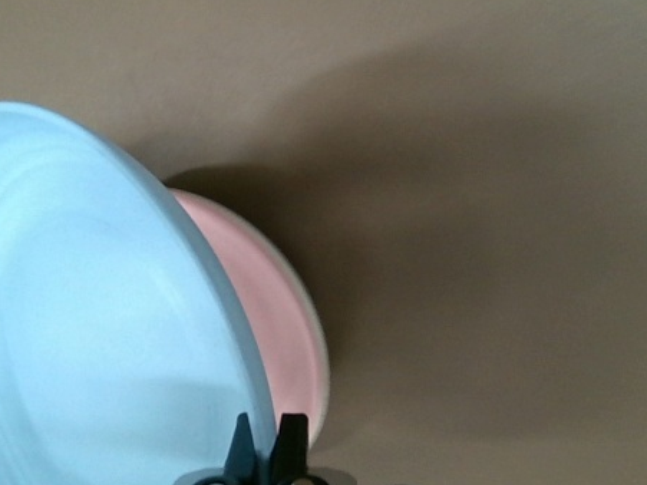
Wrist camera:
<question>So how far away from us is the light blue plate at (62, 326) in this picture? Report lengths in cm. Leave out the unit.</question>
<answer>20.7</answer>
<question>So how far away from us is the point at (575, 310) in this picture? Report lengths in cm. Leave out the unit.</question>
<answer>26.7</answer>
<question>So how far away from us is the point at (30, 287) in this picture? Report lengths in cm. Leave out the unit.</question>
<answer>21.0</answer>
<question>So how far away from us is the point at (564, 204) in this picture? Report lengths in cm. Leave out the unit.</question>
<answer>25.6</answer>
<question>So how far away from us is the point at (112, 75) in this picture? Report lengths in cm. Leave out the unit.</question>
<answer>32.3</answer>
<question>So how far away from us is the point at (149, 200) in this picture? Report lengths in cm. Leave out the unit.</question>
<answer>14.4</answer>
